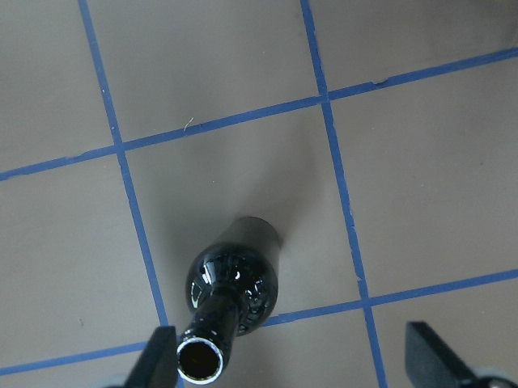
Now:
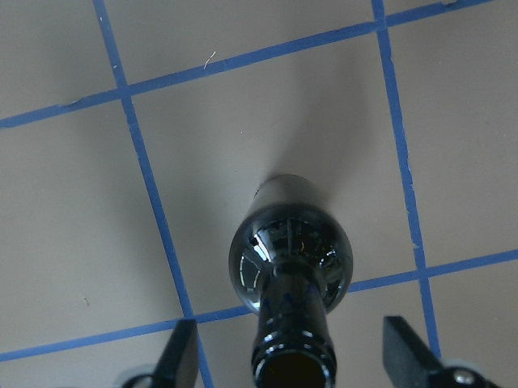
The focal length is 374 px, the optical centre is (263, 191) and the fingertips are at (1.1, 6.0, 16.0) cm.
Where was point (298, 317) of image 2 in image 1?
[212, 323]
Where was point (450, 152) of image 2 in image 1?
[384, 200]
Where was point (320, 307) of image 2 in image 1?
[234, 319]
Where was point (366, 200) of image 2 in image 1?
[316, 239]
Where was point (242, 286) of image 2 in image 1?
[193, 307]
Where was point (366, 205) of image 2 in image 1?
[316, 243]
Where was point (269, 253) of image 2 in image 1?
[211, 279]
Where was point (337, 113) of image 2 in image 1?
[291, 168]
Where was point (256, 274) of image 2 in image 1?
[199, 294]
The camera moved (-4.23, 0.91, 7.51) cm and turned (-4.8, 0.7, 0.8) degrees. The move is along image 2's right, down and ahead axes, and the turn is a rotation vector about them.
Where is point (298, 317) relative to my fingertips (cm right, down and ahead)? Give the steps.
Match in image 1: (212, 323)
Lens distortion: small
With the camera's turn undone = (212, 323) rotated by (4.8, -0.7, -0.8) degrees = (210, 290)
Disparity in x = 210 - 298 = -88 px
Pixels from centre = 210 - 263 = -53 px
Depth = (focal length × move right - pixels from centre × move ahead) / disparity = (374 × (-4.23) - (-53) × 7.51) / (-88) = (-1582.02 - (-398.03)) / (-88) = -1183.99 / (-88) = 13.5 cm
Right of the camera = (x - centre x) × depth / focal length = (298 - 263) × 13.5 / 374 = 1.3 cm
Down from the camera = (y - centre y) × depth / focal length = (317 - 191) × 13.5 / 374 = 4.5 cm
Offset = (right, down, depth) - fingertips = (1.3, 4.5, 13.5) - (1.1, 6.0, 16.0) = (0.2, -1.5, -2.5) cm
If I closed now, would that point be between the fingertips? maybe
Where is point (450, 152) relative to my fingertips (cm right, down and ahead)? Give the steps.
Match in image 1: (384, 200)
Lens distortion: small
With the camera's turn undone = (384, 200) rotated by (4.8, -0.7, -0.8) degrees = (379, 167)
Disparity in x = 379 - 450 = -71 px
Pixels from centre = 379 - 263 = 116 px
Depth = (focal length × move right - pixels from centre × move ahead) / disparity = (374 × (-4.23) - 116 × 7.51) / (-71) = (-1582.02 - 871.16) / (-71) = -2453.18 / (-71) = 34.6 cm
Right of the camera = (x - centre x) × depth / focal length = (450 - 263) × 34.6 / 374 = 17.3 cm
Down from the camera = (y - centre y) × depth / focal length = (152 - 191) × 34.6 / 374 = -3.6 cm
Offset = (right, down, depth) - fingertips = (17.3, -3.6, 34.6) - (1.1, 6.0, 16.0) = (16.2, -9.6, 18.6) cm
If I closed now, would that point be between the fingertips? no
